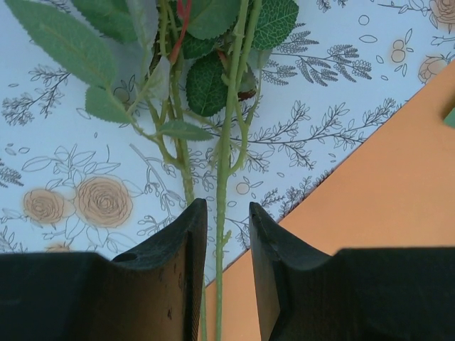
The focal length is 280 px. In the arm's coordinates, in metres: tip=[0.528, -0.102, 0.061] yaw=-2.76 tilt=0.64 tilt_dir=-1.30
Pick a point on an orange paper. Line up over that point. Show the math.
Orange paper: pixel (389, 197)
Spot straight below the gripper: (223, 187)
Gap right in the image: about 0.121 m
Gap up in the image: about -0.013 m
Image right, in the arm's axes = (cos(yaw), sin(yaw)) = (cos(-2.76), sin(-2.76)) = (-0.928, -0.372)
Image up, in the arm's axes = (-sin(yaw), cos(yaw)) = (0.372, -0.928)
Move = gap right * image right + gap up * image up = 0.121 * (-0.928, -0.372) + (-0.013) * (0.372, -0.928) = (-0.117, -0.033) m
New position = tip + move = (0.528, -0.102) + (-0.117, -0.033) = (0.411, -0.135) m
Distance to move = sqrt((-0.117)^2 + (-0.033)^2) = 0.122 m
Lined up already (within 0.02 m)? 0.122 >= 0.02, so no
